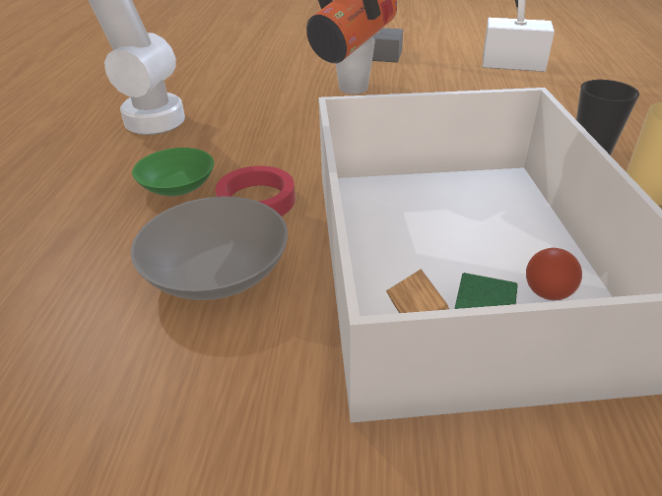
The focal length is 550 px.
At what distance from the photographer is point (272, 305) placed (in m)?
0.58

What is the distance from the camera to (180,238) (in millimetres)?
647

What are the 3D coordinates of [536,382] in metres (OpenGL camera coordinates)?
(0.171, -0.112, -0.452)

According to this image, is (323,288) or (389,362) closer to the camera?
(389,362)

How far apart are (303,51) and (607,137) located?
67.3 cm

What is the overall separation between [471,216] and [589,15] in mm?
991

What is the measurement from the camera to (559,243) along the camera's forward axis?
64.5 cm

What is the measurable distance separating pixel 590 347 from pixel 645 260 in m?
0.14

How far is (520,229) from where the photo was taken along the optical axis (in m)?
0.67

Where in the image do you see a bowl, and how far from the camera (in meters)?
(173,170), 0.790 meters

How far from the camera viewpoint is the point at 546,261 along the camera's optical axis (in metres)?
0.54

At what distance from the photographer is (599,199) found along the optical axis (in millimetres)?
585

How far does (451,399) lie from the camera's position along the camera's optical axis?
1.501 feet

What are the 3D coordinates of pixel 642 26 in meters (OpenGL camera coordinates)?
(0.750, 0.535, -1.293)

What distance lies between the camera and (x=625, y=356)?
0.44 metres

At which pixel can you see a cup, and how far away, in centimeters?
(605, 112), 73.8 centimeters

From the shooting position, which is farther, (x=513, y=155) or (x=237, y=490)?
(x=513, y=155)

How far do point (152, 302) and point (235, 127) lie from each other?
411 millimetres

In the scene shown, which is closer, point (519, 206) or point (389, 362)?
point (389, 362)
